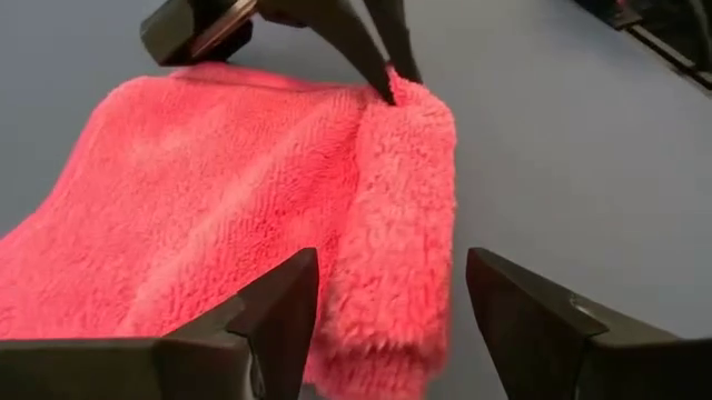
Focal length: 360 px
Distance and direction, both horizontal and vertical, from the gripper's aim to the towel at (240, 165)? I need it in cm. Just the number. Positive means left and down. 6.5, -1.5
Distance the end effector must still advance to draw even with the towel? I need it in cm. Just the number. 6.6
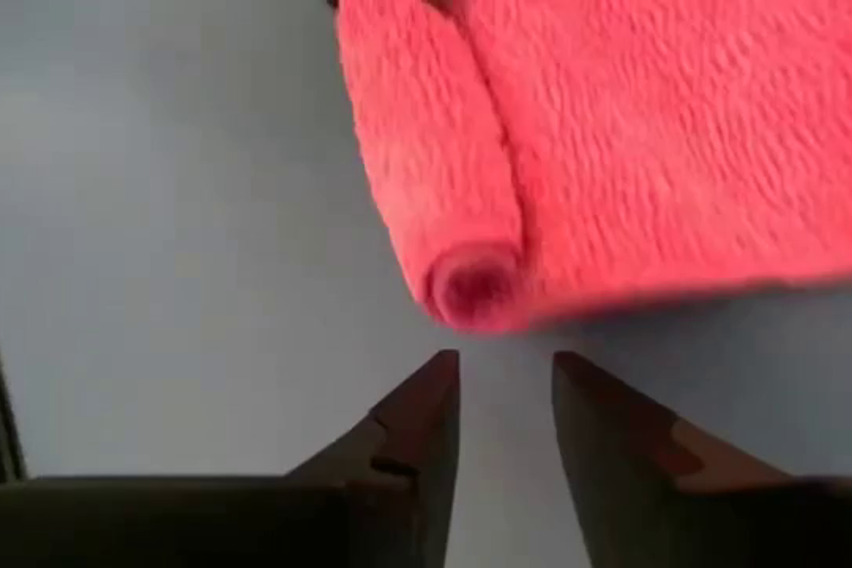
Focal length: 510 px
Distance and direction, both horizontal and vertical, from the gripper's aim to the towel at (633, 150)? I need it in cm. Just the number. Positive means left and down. -3.2, -4.3
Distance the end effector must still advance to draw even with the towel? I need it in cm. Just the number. 3.0
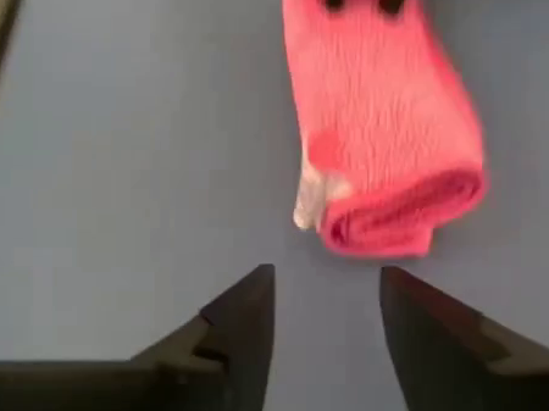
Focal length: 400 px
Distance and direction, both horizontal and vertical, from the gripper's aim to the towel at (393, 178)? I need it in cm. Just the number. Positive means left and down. -2.7, -1.8
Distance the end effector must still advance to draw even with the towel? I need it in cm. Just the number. 4.1
